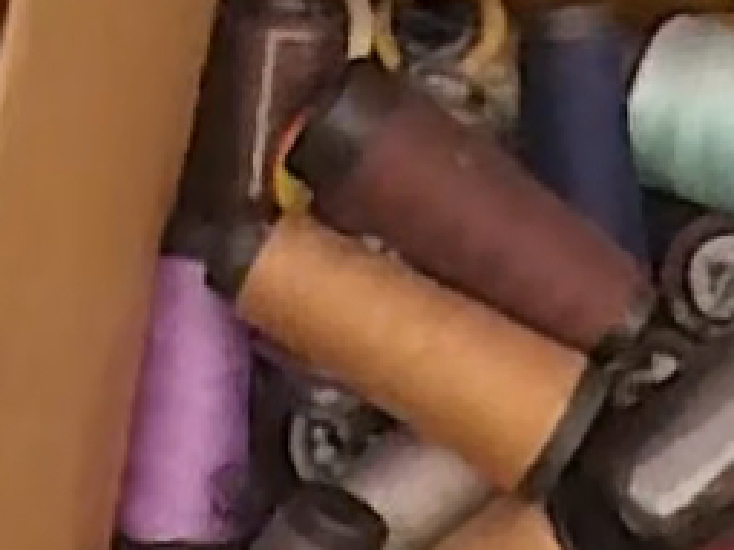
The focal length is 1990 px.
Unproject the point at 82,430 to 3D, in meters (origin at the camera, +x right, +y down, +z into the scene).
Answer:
(-0.083, 0.045, 0.581)

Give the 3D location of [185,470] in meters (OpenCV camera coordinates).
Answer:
(-0.057, 0.062, 0.625)

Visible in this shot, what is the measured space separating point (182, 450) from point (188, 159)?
0.09 metres

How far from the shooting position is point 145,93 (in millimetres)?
590

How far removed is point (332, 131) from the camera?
0.56m

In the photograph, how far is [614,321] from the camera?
591 mm

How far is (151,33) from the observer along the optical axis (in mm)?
586

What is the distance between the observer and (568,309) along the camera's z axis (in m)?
0.59

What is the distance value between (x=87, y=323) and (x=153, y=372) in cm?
5.9

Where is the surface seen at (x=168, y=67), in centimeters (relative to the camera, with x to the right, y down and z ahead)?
(-6.0, -6.3, 61.1)

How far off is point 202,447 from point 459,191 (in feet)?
0.40

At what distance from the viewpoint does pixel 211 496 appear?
0.63 metres

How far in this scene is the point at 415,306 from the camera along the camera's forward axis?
57.1 cm

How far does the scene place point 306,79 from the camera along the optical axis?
0.65m

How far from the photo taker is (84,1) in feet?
1.66
